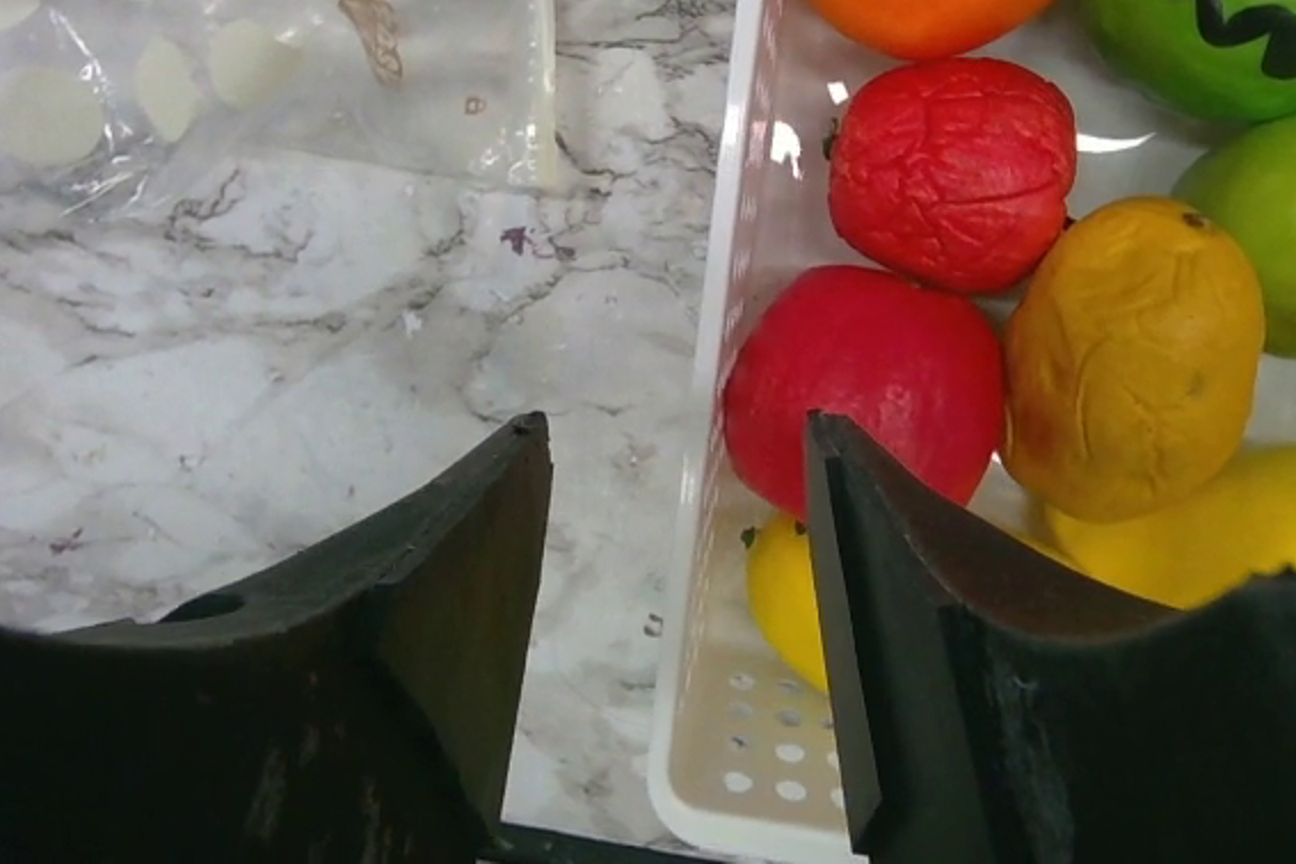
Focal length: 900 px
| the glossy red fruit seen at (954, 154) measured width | 0.060 m |
